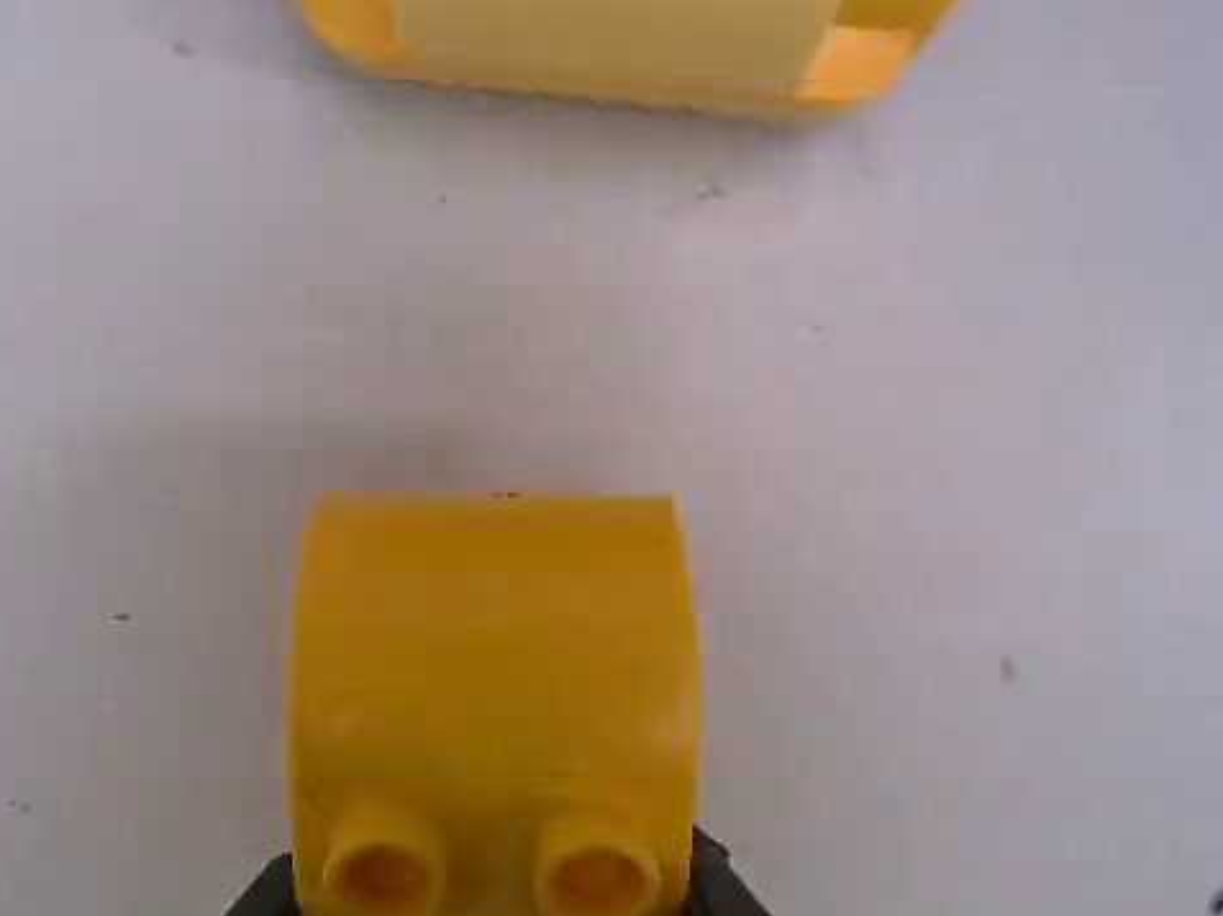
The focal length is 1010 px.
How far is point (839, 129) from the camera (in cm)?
10.0
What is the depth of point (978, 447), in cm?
10.7
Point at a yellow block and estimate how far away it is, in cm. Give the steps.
Location: (498, 683)
Endpoints: (293, 804), (693, 804)
Size in pixels = 693 - 293 = 400 px
True size: about 3.0 cm
Depth = focal length * true size / size in pixels = 1010 * 3.0 / 400 = 7.6 cm
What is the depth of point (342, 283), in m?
0.104
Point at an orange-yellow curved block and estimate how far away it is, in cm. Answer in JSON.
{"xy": [755, 16], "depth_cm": 7.5}
